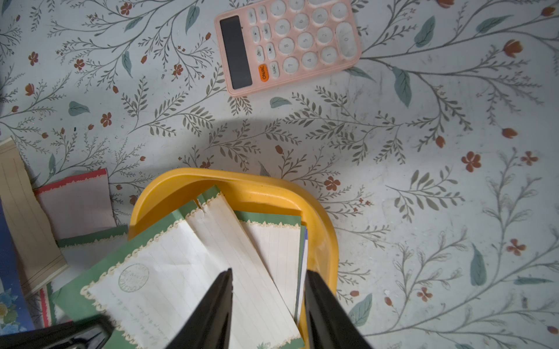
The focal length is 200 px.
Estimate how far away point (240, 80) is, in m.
0.203
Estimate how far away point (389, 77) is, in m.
0.199
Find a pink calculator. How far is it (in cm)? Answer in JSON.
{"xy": [286, 41], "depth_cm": 20.0}
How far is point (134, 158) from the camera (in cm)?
23.4
